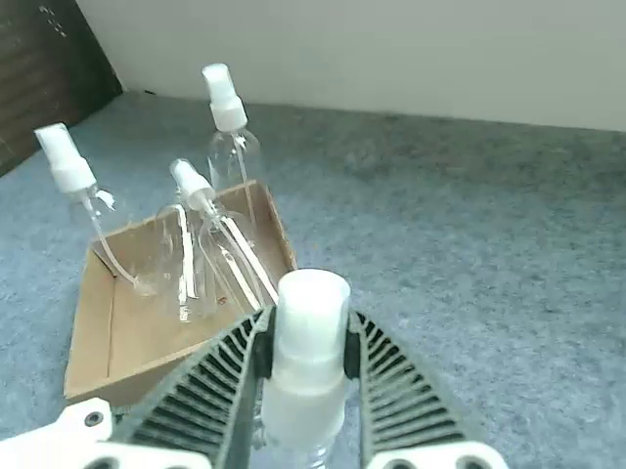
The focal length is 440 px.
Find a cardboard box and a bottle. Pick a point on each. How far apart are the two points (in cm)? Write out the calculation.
Cardboard box: at (129, 342), depth ≈ 33.2 cm
Bottle: at (236, 163), depth ≈ 33.6 cm
Gap in the image plane ≈ 15.7 cm
Depth gap = 33.6 − 33.2 = 0.4 cm
Total distance = √(gap in the image plane² + depth gap²) = √(15.7² + 0.4²) = 15.7 cm
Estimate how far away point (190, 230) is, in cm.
33.4
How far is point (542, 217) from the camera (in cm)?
33.5
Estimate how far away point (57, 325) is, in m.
0.362
